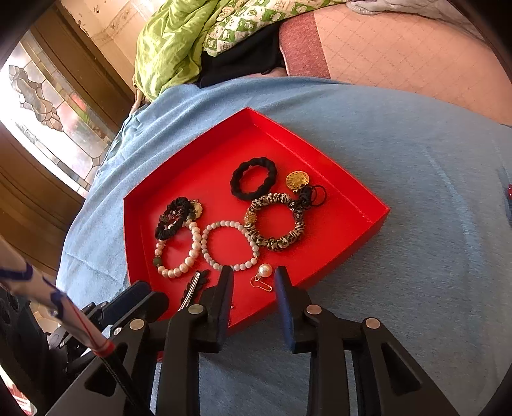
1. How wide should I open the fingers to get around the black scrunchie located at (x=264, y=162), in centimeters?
Looks like 5.5 centimeters.
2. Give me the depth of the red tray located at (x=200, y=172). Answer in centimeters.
The red tray located at (x=200, y=172) sits about 26.4 centimeters away.
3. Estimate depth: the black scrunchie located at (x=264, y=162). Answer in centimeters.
22.0 centimeters, roughly.
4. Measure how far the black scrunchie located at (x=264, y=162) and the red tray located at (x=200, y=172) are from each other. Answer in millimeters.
Approximately 97 millimeters.
